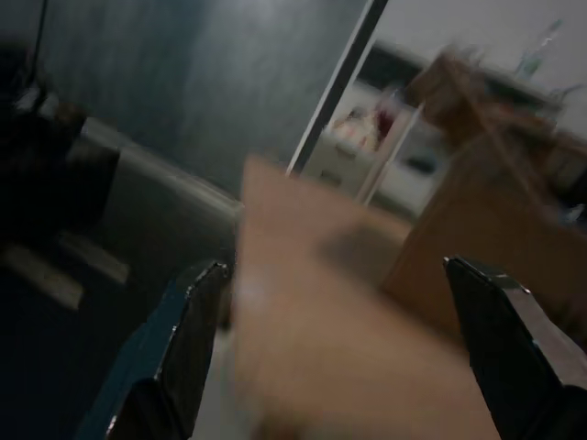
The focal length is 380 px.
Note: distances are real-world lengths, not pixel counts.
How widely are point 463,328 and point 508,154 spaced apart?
1.124ft

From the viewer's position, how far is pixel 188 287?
0.09 meters

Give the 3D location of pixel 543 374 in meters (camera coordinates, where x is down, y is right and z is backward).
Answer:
(0.029, 0.046, -0.069)

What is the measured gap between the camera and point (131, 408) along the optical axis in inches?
2.39

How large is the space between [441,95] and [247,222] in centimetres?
27.7

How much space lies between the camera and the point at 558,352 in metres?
0.07

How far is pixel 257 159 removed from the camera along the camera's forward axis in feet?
2.59

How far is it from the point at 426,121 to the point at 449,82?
0.05 m

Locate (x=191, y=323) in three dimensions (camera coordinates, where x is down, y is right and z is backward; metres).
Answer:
(0.022, -0.022, -0.080)

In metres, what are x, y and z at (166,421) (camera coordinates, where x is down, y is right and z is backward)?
(0.038, -0.024, -0.069)

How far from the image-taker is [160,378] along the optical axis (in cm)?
6.5

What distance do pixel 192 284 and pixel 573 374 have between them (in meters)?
0.07

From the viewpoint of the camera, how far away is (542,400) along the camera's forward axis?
0.214 ft

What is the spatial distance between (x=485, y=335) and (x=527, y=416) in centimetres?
2.1

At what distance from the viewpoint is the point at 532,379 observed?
0.07 m

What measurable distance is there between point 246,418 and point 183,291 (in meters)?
0.17

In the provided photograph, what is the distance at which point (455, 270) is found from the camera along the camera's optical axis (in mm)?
109

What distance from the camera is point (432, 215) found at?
0.43 m
